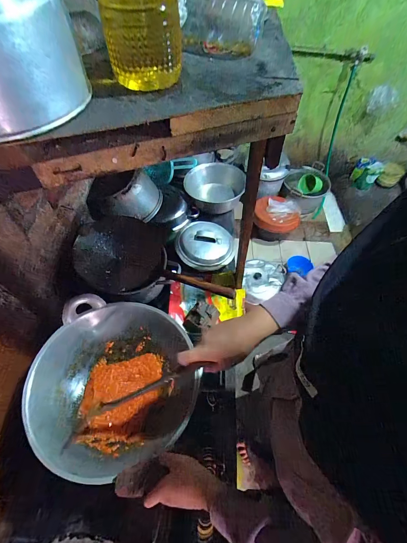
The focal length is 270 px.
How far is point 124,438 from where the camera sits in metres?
0.579

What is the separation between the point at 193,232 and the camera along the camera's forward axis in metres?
0.976

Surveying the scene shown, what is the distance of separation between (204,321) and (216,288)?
193 mm

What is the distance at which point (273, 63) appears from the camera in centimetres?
44.8

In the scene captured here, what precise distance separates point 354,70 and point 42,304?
76.73 inches

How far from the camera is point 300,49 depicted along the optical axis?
146.0 centimetres

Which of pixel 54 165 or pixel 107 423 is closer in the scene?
pixel 54 165

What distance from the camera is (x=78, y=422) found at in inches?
23.05

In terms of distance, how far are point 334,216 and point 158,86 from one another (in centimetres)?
206.3

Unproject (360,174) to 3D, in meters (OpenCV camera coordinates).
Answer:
(1.175, -0.729, 2.054)

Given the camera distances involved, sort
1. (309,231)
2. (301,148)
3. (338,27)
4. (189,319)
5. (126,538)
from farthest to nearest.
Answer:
(309,231), (301,148), (338,27), (189,319), (126,538)

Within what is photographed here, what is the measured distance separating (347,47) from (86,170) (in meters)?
1.798

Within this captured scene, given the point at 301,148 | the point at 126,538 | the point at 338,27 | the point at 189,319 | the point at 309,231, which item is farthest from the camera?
the point at 309,231

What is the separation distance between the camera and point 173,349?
2.311 ft

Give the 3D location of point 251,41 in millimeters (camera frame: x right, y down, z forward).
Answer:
(79, -375, 446)

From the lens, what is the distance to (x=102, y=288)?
0.807 m

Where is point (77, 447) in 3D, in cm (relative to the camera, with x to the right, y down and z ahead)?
(-25.5, 35.6, 55.3)

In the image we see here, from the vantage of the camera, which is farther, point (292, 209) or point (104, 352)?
point (292, 209)

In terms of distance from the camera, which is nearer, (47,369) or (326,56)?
(47,369)

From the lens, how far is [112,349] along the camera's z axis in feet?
2.286

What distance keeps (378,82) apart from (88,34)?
183.5 centimetres

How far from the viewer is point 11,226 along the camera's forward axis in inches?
24.81

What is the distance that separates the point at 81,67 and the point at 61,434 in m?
0.635
